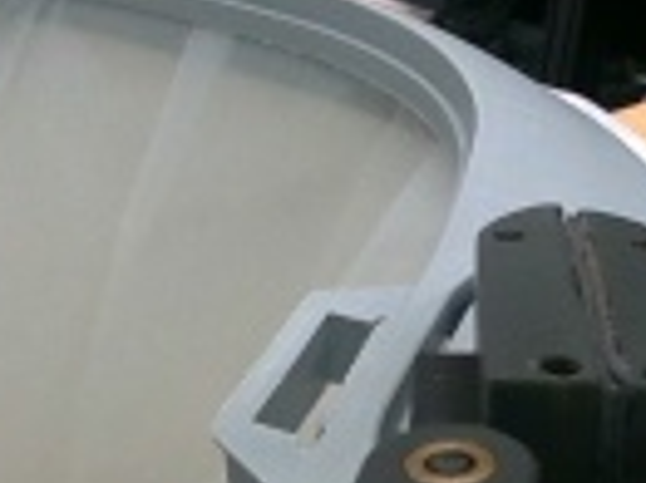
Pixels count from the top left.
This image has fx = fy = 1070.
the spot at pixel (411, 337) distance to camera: 10.3cm
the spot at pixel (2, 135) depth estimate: 22.7cm
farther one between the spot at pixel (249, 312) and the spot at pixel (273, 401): The spot at pixel (249, 312)
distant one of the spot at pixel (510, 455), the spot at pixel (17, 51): The spot at pixel (17, 51)
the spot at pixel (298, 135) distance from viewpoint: 20.8cm
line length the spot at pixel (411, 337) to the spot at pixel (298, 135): 10.9cm
